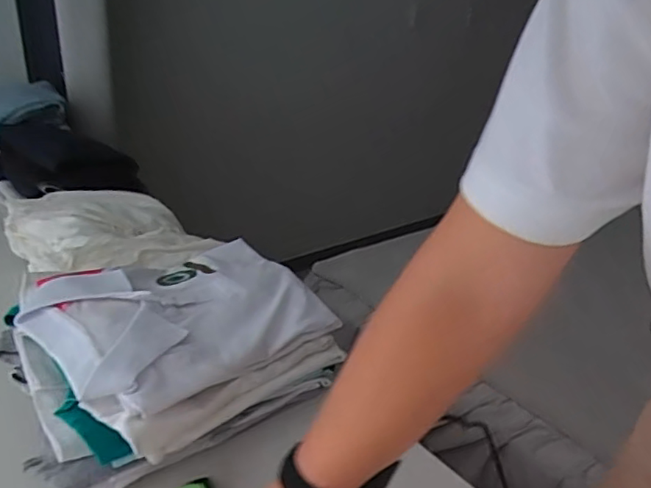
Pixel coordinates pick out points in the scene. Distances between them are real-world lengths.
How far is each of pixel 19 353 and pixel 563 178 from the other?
0.591 m

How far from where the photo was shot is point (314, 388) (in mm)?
693

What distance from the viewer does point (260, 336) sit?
63.1 centimetres

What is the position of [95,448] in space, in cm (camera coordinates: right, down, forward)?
(-20.2, 18.0, 51.1)

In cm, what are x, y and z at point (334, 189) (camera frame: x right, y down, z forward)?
(1.6, -9.6, 103.8)

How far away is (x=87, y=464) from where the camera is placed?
520 millimetres

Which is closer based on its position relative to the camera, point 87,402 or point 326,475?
point 326,475

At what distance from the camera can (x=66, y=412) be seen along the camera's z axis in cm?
51.4

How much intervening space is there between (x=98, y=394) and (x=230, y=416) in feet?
0.433

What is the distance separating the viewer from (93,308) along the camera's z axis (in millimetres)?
607

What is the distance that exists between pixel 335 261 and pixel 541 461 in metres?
0.670

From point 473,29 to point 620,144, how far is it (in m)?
0.528

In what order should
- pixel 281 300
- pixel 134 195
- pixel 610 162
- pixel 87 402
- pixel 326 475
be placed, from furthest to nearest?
pixel 134 195
pixel 281 300
pixel 87 402
pixel 326 475
pixel 610 162

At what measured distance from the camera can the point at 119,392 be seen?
20.23 inches

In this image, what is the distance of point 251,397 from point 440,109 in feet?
1.663

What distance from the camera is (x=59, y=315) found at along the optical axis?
0.596 metres

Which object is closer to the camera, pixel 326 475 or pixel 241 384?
pixel 326 475

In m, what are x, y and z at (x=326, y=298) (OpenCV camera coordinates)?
(0.004, 0.124, 1.322)

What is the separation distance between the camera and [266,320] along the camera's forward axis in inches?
25.62

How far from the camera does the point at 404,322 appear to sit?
0.351 meters

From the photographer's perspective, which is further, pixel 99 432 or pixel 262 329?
pixel 262 329

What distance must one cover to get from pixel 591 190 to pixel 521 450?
30.97 inches

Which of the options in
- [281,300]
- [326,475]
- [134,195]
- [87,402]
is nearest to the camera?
[326,475]
